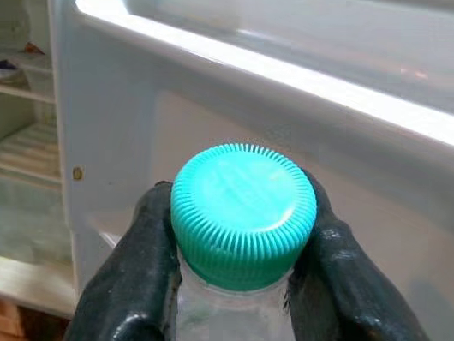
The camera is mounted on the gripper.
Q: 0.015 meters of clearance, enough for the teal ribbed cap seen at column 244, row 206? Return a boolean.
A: false
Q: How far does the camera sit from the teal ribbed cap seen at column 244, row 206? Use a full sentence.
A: The teal ribbed cap seen at column 244, row 206 sits 0.073 meters from the camera.
